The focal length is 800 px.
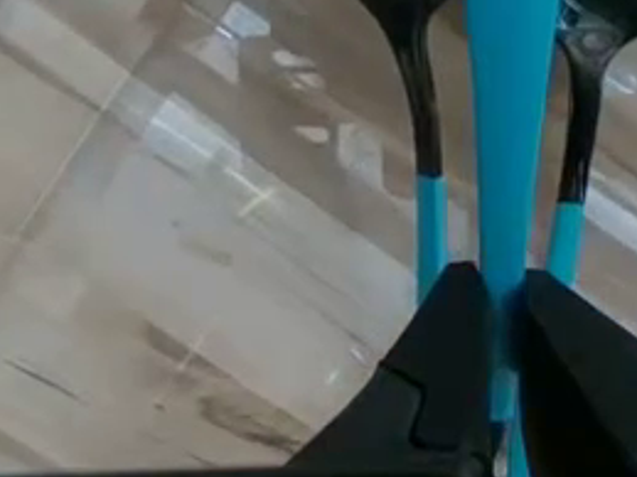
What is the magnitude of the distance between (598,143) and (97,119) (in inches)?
4.07

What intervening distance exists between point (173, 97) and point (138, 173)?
1.8 cm

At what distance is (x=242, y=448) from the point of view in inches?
7.62

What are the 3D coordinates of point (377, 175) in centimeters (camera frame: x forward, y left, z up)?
(16.5, -1.3, 1.3)

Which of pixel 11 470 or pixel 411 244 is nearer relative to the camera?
pixel 411 244

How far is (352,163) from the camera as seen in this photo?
0.165m

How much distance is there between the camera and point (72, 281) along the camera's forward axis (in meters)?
0.186

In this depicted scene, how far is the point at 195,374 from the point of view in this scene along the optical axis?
18.9 cm

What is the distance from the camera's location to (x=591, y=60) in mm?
135

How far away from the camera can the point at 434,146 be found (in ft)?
0.478

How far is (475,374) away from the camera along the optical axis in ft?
0.238

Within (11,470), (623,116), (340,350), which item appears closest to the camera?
(623,116)

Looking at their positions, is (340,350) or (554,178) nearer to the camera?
(554,178)

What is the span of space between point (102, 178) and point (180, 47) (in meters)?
0.034

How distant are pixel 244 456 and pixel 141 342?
0.036 metres

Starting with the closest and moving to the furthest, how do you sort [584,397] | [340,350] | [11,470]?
1. [584,397]
2. [340,350]
3. [11,470]

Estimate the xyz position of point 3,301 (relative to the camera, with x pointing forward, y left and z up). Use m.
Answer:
(0.190, 0.068, -0.013)

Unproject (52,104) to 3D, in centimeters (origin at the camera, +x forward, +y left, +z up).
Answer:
(17.2, 5.4, 2.8)

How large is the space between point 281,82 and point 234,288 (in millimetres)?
47

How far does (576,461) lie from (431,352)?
0.055 feet

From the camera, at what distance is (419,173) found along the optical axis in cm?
14.9

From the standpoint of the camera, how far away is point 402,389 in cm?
7.1

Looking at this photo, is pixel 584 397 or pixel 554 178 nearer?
pixel 584 397
